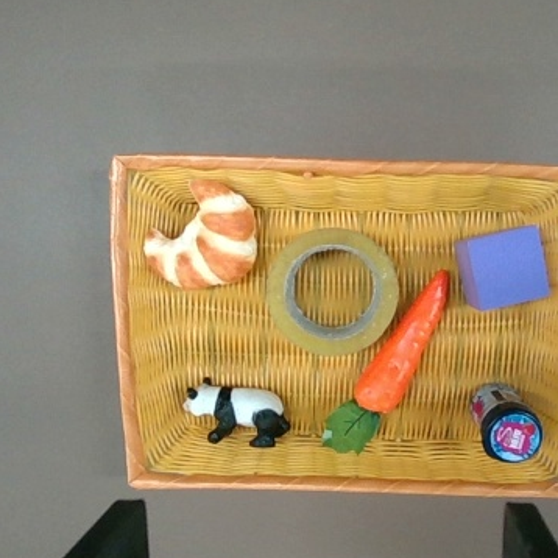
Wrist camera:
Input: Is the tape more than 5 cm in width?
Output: Yes.
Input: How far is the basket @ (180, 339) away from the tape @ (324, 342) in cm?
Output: 14.5 cm.
